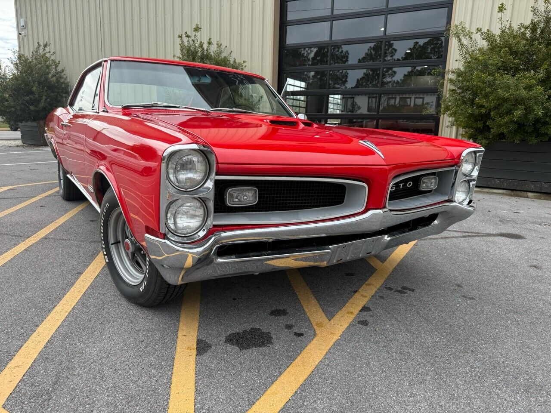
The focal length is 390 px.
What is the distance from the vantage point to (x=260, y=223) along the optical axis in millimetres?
1890

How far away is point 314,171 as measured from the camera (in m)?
1.93

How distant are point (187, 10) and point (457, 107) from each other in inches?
349

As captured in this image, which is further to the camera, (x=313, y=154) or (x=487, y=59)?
(x=487, y=59)

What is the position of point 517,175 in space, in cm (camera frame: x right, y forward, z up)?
(440, 712, 57)

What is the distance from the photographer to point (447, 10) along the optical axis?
888 centimetres

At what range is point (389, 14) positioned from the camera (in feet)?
31.0

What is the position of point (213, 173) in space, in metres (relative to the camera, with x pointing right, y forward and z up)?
(-0.27, 1.70, 0.14)

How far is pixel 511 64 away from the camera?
6.58m

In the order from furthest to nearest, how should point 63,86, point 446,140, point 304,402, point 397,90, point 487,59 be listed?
point 63,86, point 397,90, point 487,59, point 446,140, point 304,402

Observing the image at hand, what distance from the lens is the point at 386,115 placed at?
9.71 metres

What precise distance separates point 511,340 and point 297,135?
167 centimetres

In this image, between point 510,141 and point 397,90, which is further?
point 397,90

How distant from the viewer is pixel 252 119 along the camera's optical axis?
2689mm

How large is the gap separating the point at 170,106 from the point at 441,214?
207 cm

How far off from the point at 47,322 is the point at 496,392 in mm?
2327

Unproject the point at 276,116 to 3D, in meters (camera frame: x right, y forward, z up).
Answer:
(0.01, 3.00, 0.69)

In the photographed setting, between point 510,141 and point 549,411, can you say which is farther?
point 510,141

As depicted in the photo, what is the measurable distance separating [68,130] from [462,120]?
6.30m

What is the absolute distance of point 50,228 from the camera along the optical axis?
398cm

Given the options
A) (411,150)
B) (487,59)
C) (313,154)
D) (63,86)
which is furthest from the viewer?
(63,86)

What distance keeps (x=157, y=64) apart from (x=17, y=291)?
1.98 m

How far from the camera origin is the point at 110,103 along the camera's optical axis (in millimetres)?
2916
